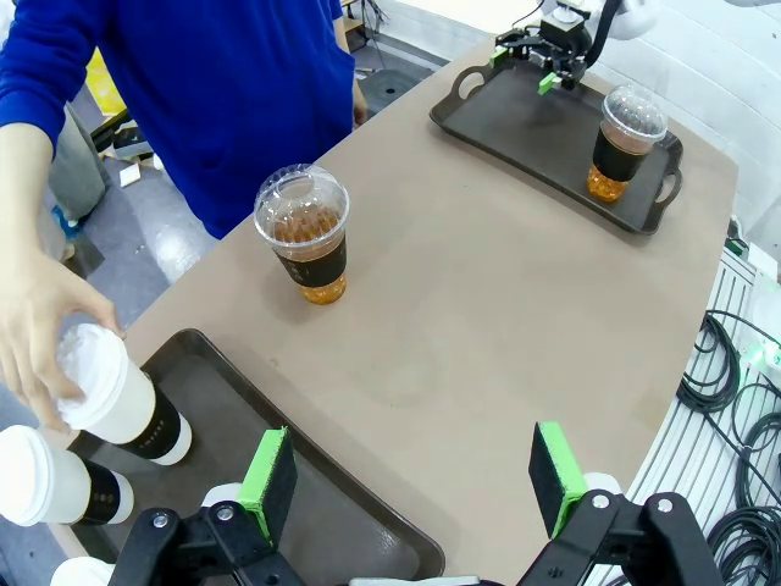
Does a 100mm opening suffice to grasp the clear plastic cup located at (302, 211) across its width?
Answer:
Yes.
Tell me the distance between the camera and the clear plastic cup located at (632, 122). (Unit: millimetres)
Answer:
Around 474mm.
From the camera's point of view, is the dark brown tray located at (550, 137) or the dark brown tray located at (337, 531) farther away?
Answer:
That's the dark brown tray located at (550, 137).
